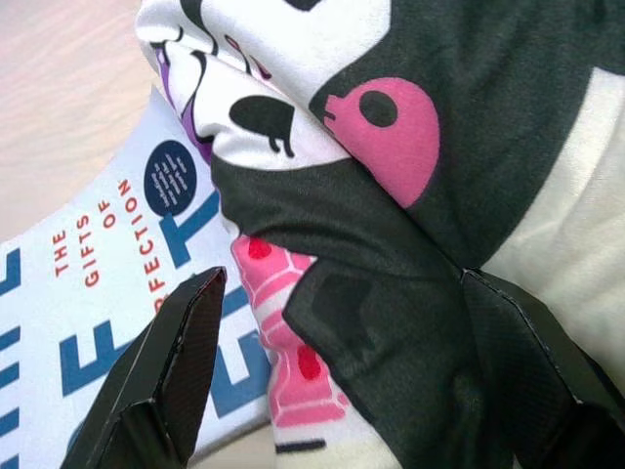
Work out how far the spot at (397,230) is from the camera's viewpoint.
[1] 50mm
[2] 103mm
2

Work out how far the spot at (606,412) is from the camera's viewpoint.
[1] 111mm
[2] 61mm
2

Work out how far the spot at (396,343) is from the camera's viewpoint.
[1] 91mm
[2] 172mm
1

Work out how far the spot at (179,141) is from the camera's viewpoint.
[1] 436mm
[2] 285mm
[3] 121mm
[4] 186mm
4

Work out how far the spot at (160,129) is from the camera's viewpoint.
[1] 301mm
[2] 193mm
2

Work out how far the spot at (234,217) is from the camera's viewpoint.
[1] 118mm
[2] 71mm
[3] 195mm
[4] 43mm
1

